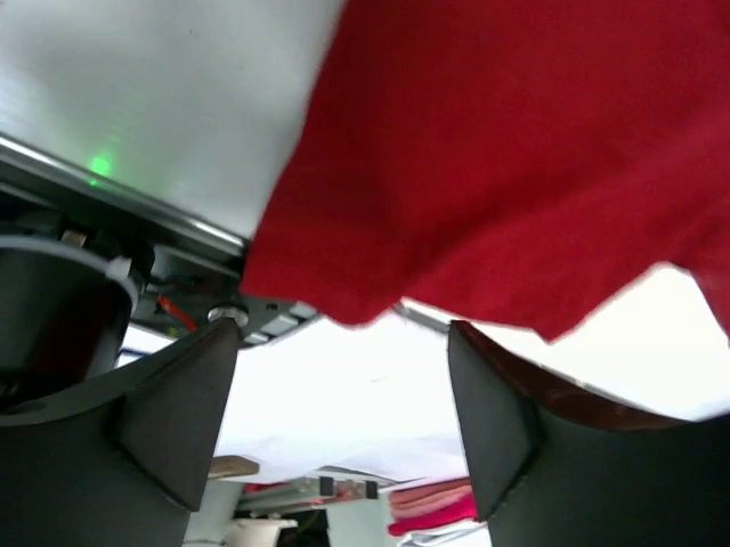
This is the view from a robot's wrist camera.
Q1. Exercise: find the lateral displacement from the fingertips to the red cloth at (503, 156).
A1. 2.1 inches right.

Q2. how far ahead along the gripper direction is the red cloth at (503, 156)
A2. ~1.7 inches.

